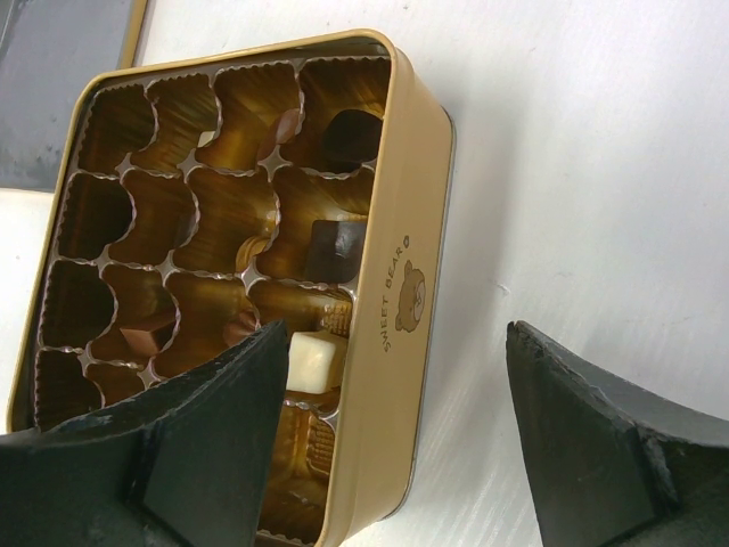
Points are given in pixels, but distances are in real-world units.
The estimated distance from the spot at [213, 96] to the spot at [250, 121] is 2 cm.
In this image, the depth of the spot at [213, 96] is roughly 22 cm.
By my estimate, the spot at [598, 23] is 19 cm from the camera.
